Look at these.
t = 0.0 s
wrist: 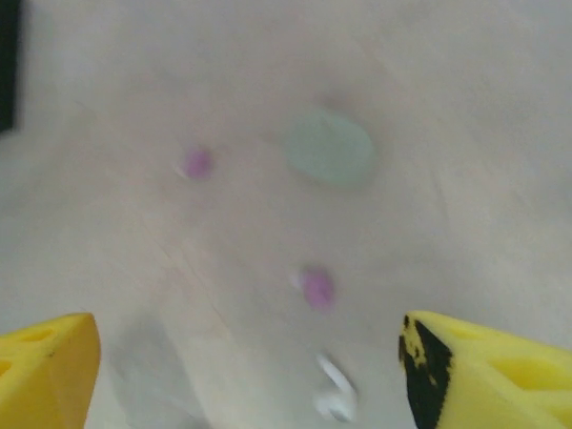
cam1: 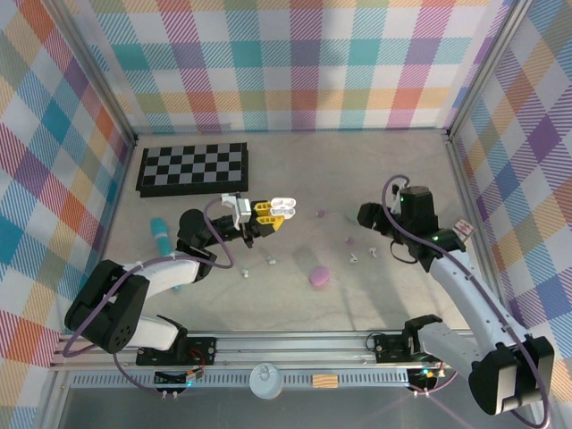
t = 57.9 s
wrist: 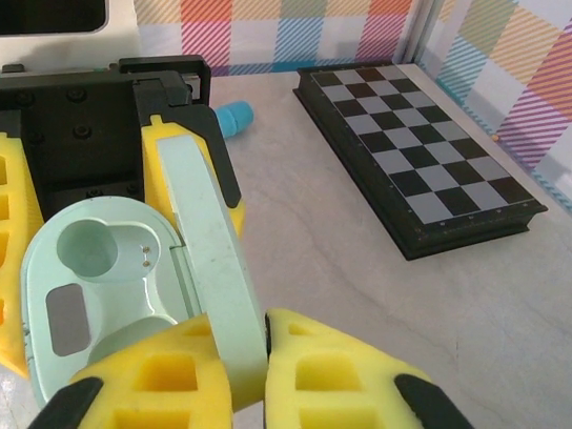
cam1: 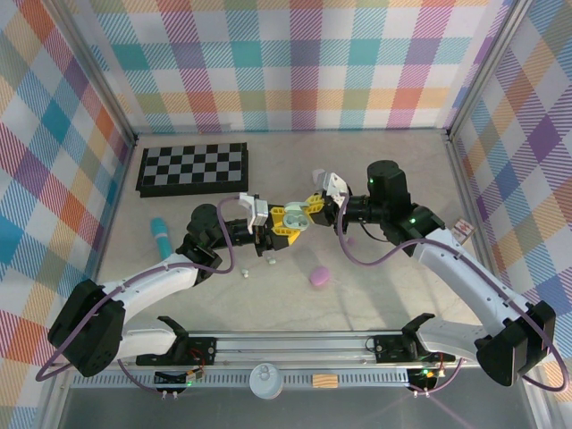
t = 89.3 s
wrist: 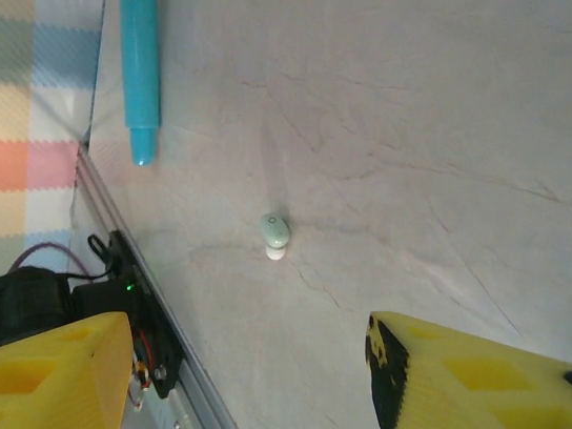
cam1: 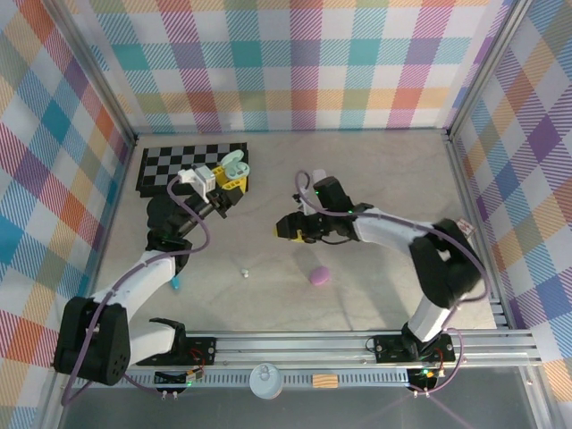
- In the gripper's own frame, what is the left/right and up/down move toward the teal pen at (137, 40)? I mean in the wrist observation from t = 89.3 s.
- Left 9.7 cm, up 2.0 cm.
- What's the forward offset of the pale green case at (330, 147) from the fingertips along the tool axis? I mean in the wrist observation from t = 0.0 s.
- 16.1 cm.
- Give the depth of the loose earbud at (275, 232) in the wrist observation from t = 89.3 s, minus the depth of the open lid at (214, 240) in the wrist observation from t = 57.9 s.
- 17.0 cm.
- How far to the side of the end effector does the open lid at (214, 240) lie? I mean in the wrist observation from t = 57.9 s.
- Left 0.6 cm.
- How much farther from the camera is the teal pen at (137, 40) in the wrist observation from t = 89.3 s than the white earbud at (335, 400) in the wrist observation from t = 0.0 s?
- 13.4 cm.
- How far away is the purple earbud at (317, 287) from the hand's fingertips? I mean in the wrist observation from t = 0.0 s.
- 16.6 cm.
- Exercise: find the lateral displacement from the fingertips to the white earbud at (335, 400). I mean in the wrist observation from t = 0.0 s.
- Right 5.3 cm.
